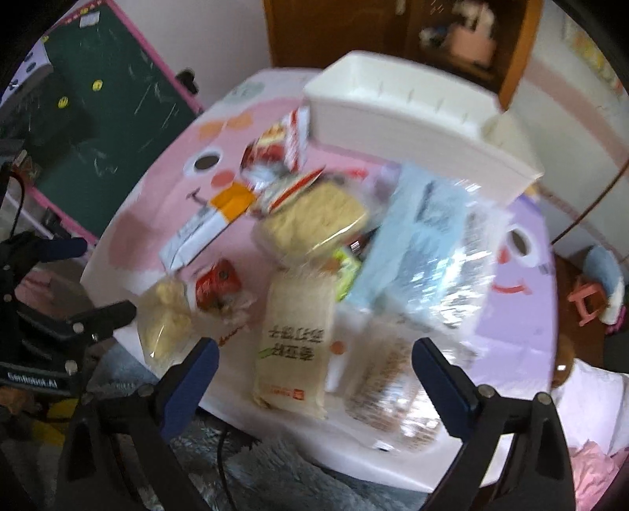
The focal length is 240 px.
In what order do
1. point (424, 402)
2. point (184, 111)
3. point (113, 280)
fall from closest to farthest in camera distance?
point (424, 402)
point (113, 280)
point (184, 111)

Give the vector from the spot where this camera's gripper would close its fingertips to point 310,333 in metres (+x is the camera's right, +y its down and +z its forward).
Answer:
(-0.005, 0.011, 0.048)

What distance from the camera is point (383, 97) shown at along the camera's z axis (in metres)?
0.369

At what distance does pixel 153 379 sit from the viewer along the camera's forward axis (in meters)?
0.186

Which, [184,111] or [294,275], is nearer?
[294,275]

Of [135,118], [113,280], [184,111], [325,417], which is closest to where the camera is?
[325,417]

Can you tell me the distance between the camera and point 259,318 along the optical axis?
208 millimetres

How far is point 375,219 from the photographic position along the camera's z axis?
0.654ft

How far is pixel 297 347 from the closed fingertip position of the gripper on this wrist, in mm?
53

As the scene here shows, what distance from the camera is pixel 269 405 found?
17.0cm

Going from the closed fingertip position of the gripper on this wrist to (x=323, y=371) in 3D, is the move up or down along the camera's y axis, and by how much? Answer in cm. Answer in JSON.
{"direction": "down", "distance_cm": 3.8}

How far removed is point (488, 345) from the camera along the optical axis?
0.618ft

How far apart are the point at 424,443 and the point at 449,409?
0.345 feet

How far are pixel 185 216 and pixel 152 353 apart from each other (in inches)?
6.88

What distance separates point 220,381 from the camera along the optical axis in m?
0.180

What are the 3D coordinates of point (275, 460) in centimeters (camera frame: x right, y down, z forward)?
(-2.7, 13.1, 12.7)

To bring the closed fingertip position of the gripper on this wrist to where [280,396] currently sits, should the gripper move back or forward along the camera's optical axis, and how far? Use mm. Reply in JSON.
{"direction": "forward", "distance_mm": 36}

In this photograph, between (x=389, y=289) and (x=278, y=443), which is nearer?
(x=278, y=443)

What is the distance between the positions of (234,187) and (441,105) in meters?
0.411

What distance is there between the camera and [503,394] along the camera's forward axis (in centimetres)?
16.5

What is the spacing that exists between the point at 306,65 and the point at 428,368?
1.775 metres

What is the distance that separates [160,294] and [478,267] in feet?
0.927

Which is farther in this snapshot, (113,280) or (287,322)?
(113,280)

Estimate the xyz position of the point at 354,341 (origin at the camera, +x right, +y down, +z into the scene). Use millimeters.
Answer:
(34, 61, 201)

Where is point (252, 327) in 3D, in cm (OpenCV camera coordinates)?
(-5.4, 4.9, 19.9)

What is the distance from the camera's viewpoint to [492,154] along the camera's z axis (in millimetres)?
188

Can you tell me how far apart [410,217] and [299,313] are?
0.123 meters
